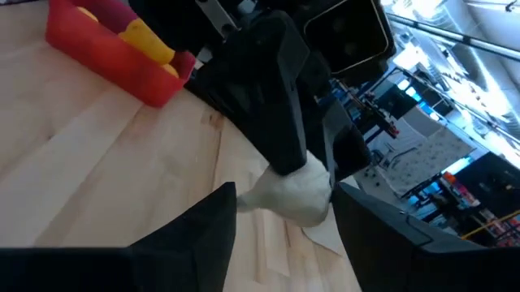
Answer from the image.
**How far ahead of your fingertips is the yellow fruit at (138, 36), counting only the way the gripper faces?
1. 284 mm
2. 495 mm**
1

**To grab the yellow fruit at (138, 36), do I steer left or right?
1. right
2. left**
2

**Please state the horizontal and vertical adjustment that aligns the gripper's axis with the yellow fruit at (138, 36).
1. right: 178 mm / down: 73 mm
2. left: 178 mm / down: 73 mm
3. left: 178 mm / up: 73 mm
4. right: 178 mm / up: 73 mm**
3

